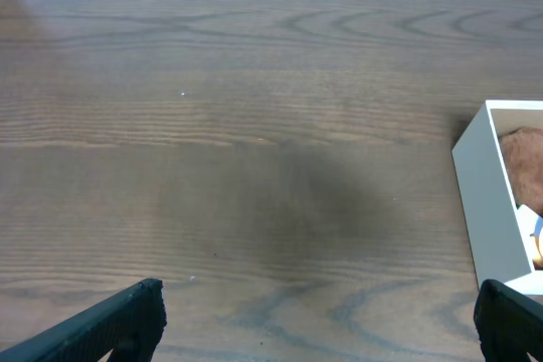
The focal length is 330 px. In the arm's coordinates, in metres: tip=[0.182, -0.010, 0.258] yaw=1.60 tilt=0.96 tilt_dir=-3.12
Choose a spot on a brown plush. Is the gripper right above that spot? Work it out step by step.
Brown plush: pixel (537, 152)
Spot straight below the gripper: (309, 340)
Gap right in the image ≈ 0.236 m
Gap up in the image ≈ 0.175 m
Image right, in the arm's axes = (cos(yaw), sin(yaw)) = (cos(1.60), sin(1.60)) = (-0.029, 1.000)
Image up, in the arm's axes = (-sin(yaw), cos(yaw)) = (-1.000, -0.029)
Move = gap right × image right + gap up × image up = 0.236 × (-0.029, 1.000) + 0.175 × (-1.000, -0.029) = (-0.182, 0.231) m
Target = tip + move = (0.182, -0.010) + (-0.182, 0.231) = (0.000, 0.221) m
Distance to move = √((-0.182)² + 0.231²) = 0.294 m
Lined up (within 0.02 m)? 0.294 ≥ 0.02, so no
